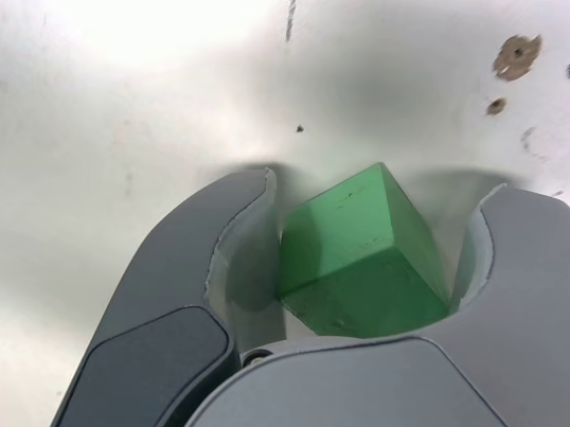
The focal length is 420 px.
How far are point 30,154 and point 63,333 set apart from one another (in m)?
0.114

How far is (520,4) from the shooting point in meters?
0.109

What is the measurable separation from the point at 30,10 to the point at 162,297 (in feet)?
0.349

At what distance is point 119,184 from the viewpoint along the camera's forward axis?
15.9cm

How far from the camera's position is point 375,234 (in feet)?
0.371

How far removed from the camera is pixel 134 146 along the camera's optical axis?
14.8 centimetres

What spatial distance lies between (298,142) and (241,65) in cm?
3.1

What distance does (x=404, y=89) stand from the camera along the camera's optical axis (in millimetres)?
125

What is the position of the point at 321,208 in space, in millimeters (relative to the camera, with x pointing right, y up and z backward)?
(12, 2, -136)

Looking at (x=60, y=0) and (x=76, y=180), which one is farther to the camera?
(x=76, y=180)

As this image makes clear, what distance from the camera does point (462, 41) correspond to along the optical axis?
0.116 metres

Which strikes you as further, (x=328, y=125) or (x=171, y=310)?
(x=328, y=125)

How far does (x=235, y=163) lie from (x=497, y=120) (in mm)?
86

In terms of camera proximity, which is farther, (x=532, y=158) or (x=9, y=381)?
(x=9, y=381)

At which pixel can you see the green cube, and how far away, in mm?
(360, 253), 112 mm

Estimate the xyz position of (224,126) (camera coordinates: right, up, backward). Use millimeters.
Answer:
(-21, 29, -139)

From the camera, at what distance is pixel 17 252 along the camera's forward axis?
18.9 cm

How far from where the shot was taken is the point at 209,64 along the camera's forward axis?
0.128 metres
